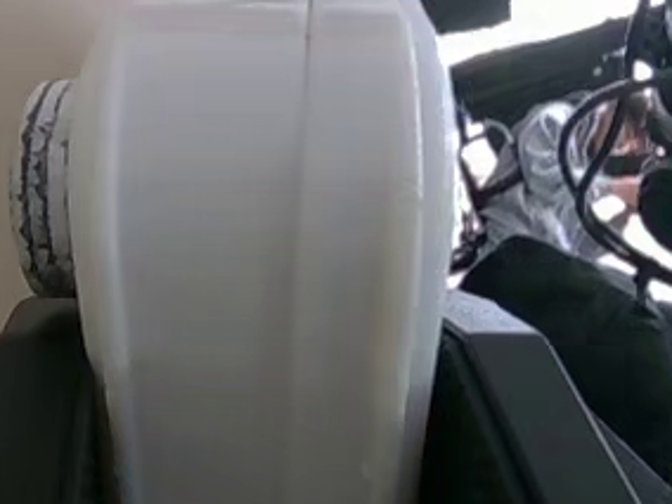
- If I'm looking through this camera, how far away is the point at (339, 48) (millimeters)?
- approx. 67 millimeters
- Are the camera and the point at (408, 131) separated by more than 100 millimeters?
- no
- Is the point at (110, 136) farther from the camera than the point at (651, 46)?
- no
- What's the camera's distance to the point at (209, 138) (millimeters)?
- approx. 64 millimeters
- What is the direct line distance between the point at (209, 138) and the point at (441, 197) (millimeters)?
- approx. 17 millimeters
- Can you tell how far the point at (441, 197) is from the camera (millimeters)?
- approx. 67 millimeters
